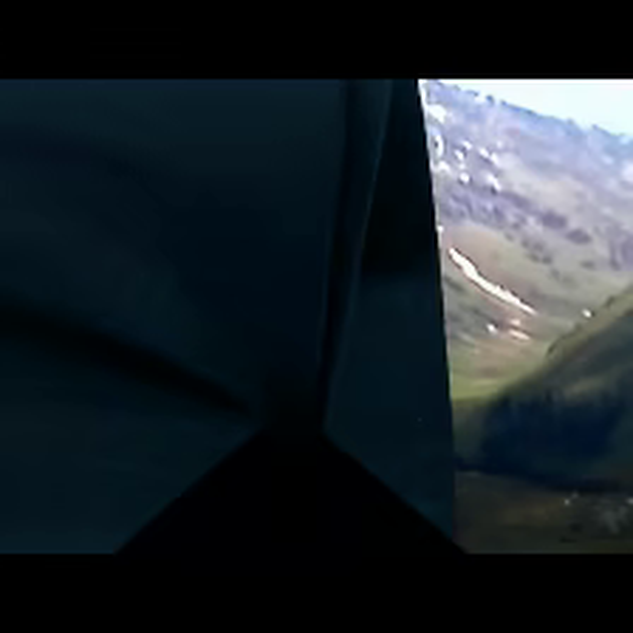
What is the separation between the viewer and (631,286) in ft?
0.843

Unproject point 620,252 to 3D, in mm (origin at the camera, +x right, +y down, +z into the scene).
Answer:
(134, -38, 253)

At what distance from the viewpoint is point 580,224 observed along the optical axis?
9.88 inches

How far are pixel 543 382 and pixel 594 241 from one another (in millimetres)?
62

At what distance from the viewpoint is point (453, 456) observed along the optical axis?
294 millimetres

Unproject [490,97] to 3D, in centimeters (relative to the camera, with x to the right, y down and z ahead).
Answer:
(7.9, -9.4, 23.9)

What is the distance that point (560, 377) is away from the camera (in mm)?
275

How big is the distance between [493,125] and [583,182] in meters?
0.041

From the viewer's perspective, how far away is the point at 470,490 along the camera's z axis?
303 mm

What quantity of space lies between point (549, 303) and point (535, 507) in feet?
0.327

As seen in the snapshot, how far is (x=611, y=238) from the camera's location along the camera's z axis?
0.825ft

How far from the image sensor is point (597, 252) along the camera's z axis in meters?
0.254

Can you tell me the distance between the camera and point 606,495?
0.293m

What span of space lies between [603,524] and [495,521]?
47 mm

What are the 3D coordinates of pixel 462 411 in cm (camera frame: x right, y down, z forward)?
(8.3, 2.7, 28.8)

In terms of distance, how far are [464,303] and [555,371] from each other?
49mm

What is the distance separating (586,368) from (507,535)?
0.300 feet

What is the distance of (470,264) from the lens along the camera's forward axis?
10.33 inches
